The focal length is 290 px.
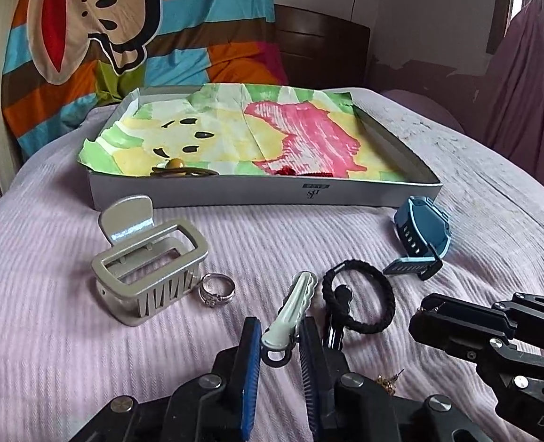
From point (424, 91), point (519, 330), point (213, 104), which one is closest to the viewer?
point (519, 330)

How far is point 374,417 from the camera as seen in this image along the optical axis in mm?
58

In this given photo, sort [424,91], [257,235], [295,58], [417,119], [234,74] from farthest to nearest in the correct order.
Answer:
[295,58] → [424,91] → [234,74] → [417,119] → [257,235]

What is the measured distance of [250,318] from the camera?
0.114 meters

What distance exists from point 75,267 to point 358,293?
17.7 cm

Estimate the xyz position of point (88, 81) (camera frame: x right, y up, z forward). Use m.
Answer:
(-0.717, 0.572, 0.877)

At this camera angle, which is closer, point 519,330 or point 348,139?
point 519,330

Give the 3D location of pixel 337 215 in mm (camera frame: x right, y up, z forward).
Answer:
(55, 5, 241)

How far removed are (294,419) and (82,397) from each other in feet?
0.312

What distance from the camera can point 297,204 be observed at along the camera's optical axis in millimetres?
247

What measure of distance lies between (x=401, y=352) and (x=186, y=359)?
4.86 inches

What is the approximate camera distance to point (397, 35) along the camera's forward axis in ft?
4.328

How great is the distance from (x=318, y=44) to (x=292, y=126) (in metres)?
1.419

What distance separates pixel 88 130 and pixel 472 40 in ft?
4.667

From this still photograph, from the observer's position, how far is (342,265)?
18.4cm

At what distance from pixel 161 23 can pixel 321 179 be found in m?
1.333

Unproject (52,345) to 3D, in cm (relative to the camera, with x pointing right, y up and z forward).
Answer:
(-10.3, -5.4, 9.7)

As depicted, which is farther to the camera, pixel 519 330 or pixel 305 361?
pixel 519 330

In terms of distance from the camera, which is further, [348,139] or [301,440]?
[348,139]

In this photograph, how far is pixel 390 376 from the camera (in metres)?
0.138

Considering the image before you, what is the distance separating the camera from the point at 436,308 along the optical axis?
13.5 centimetres

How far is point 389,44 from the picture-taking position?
4.595ft

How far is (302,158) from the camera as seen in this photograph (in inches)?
12.43
